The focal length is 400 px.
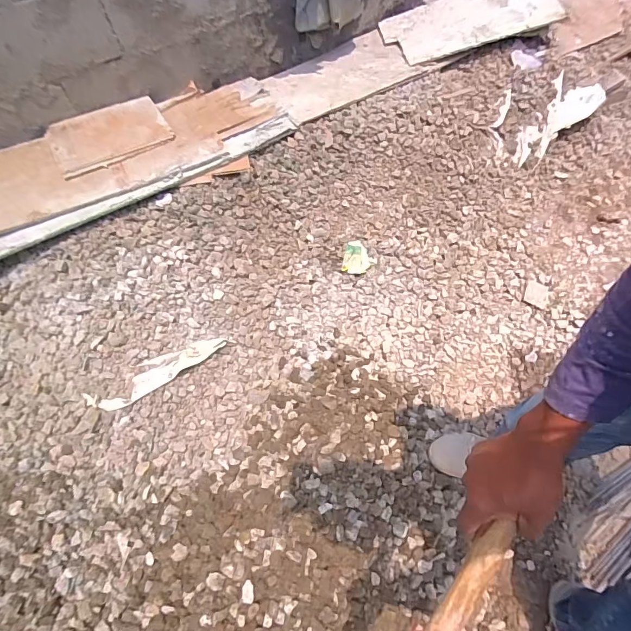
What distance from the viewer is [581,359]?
0.36 metres

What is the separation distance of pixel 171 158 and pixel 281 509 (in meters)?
1.01

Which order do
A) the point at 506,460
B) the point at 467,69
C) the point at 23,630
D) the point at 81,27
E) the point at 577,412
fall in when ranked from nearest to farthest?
the point at 577,412 < the point at 506,460 < the point at 23,630 < the point at 81,27 < the point at 467,69

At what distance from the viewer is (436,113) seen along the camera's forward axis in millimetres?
1316

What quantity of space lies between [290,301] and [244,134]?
55.8 cm

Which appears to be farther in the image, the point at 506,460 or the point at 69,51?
the point at 69,51

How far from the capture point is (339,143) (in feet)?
4.26

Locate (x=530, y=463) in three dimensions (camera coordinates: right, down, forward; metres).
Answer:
(0.209, 0.143, 0.387)

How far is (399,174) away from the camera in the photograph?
128.2 centimetres

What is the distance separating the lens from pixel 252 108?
130.1 centimetres

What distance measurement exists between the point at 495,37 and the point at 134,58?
1216 millimetres

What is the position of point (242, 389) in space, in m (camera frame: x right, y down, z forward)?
(-0.184, 0.185, 1.005)

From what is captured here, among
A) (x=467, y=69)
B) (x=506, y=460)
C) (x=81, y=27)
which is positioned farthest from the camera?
(x=467, y=69)

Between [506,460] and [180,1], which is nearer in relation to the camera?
[506,460]

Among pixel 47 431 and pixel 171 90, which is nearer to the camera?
pixel 47 431

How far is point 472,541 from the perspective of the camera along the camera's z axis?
1.456ft

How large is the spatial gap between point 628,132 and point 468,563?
170.8cm

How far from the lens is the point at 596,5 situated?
4.906ft

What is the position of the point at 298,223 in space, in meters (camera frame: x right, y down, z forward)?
(-0.053, -0.283, 1.227)

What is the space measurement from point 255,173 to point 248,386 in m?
0.66

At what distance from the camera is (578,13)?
4.765ft

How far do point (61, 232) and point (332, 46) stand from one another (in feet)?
3.85

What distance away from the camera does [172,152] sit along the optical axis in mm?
1193
